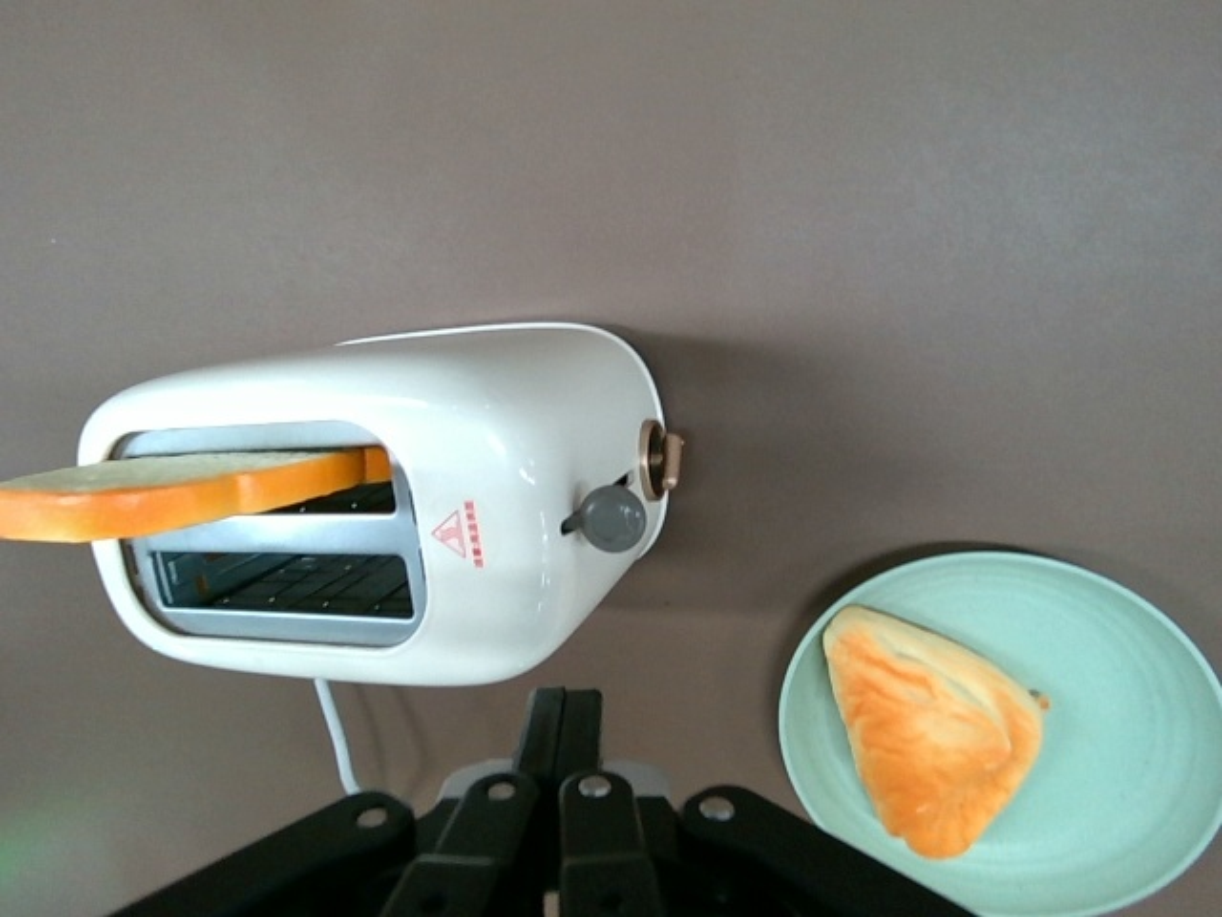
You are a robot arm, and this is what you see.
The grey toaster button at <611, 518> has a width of 24mm.
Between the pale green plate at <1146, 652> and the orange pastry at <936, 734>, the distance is 103mm.
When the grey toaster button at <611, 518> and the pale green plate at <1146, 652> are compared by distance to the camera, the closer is the grey toaster button.
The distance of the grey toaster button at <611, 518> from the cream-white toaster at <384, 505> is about 89mm.
